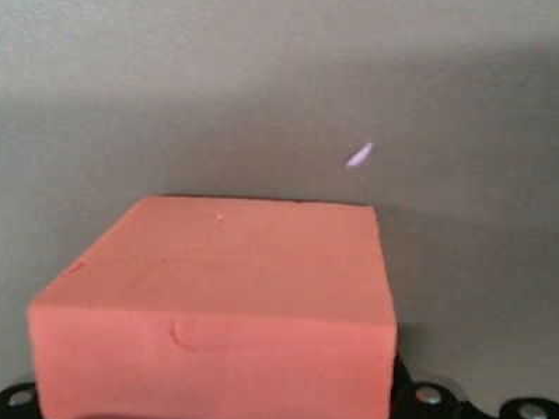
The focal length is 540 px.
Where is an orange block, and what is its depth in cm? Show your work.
Location: (220, 332)
Edges: (30, 333), (394, 343)
Span in pixels = sqrt((394 - 30)^2 + (343 - 333)^2) = 364 px
Real span: about 6.2 cm
Distance from the camera = focal length * real span / span in pixels = 540 * 6.2 / 364 = 9.2 cm
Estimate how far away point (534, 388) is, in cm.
15.3
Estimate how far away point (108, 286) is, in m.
0.10
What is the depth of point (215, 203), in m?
0.14
